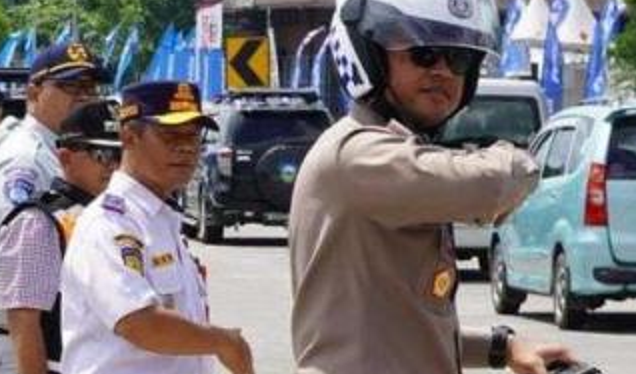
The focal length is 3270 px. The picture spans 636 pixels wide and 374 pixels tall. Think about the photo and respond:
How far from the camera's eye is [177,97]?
775cm

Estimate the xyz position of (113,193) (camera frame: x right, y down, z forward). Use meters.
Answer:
(-0.48, 0.01, 7.68)

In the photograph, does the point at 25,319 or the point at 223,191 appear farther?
the point at 223,191

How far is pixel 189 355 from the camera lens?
7455 mm

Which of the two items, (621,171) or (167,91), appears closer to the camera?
(167,91)

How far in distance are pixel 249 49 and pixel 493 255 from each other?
2940 cm

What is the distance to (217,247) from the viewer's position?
39469 mm

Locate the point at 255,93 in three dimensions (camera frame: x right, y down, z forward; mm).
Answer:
(-800, -1194, 41484)

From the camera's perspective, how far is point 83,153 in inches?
341

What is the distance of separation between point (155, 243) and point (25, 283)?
0.87 meters

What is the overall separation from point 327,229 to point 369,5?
425mm

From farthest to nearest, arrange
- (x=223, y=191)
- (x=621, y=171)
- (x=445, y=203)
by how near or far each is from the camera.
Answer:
(x=223, y=191), (x=621, y=171), (x=445, y=203)

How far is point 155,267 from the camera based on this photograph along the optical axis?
7.64 metres

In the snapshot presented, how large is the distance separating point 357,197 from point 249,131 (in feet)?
110

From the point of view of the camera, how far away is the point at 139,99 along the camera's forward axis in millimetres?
7711

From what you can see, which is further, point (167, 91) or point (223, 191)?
point (223, 191)

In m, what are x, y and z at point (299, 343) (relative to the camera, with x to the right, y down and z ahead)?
(-0.04, 0.30, 6.19)

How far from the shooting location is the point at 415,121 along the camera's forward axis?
20.1ft

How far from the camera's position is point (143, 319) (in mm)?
7448

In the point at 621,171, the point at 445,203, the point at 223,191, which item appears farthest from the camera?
the point at 223,191

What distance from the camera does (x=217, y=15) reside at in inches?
2495

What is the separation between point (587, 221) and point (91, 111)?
15328 mm

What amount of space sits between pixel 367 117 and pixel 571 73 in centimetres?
6520
